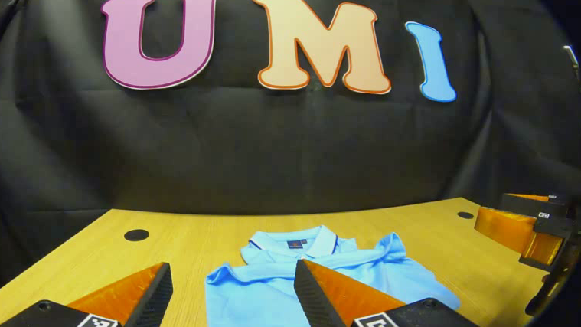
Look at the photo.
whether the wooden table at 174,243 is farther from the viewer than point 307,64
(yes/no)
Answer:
no
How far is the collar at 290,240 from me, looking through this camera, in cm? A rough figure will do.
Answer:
roughly 44 cm
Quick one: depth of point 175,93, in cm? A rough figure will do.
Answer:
roughly 46 cm
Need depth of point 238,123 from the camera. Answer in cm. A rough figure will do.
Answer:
roughly 51 cm
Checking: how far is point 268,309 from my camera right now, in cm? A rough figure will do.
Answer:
roughly 25 cm
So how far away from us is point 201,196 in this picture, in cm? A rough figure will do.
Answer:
roughly 53 cm
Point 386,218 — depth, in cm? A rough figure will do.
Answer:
roughly 56 cm
